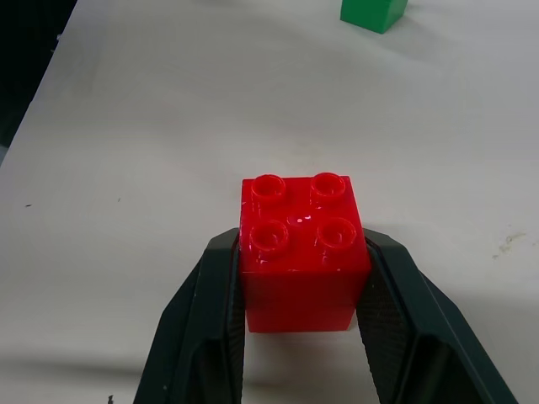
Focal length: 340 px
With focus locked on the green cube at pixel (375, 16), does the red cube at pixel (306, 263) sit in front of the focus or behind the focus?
In front of the focus.
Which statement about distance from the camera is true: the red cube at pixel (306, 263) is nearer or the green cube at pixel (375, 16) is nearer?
The red cube is nearer.
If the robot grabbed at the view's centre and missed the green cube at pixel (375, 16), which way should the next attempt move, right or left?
Right.
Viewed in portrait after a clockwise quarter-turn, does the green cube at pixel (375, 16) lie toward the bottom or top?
Bottom.
